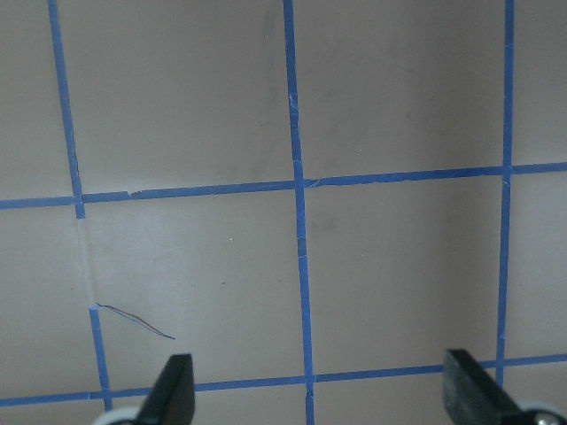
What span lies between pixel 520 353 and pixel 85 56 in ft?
2.00

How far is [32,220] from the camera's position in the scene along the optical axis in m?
0.46

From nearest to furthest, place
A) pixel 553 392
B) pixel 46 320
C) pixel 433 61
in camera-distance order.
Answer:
pixel 433 61, pixel 46 320, pixel 553 392

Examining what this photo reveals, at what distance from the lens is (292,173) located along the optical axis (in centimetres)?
46.1

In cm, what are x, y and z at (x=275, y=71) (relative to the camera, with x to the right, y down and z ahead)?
(-1.1, -15.1, 44.2)

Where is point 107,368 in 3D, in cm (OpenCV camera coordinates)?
(-21.2, 18.7, 49.2)

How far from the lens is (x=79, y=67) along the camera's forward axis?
17.06 inches

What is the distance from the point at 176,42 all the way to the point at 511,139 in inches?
15.06

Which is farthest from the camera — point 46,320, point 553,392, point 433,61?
point 553,392

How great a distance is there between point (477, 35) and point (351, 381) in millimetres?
423

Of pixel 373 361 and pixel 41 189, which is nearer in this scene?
pixel 41 189

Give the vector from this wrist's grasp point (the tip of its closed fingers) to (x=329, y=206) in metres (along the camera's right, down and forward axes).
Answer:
(0.038, -0.064, 0.309)

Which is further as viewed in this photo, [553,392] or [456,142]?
[553,392]

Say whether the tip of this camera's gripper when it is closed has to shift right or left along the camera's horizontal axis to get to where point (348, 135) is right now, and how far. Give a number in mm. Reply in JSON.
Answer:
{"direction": "right", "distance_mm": 58}

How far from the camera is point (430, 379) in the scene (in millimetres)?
510

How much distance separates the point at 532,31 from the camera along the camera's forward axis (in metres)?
0.44

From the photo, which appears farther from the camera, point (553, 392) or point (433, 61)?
point (553, 392)

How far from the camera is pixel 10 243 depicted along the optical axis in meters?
0.46

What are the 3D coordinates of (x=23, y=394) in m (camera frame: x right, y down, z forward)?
(-0.316, 0.220, 0.494)

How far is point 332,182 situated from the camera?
0.46 metres

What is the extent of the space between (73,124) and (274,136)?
216mm

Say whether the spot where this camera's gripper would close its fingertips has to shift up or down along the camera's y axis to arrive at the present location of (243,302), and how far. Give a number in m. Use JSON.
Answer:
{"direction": "down", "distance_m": 0.048}

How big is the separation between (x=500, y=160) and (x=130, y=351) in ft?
1.59

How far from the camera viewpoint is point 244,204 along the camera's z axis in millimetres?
465

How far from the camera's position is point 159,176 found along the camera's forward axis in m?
0.46

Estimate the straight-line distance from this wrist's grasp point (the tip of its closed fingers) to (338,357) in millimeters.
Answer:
364

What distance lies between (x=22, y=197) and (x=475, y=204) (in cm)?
51.0
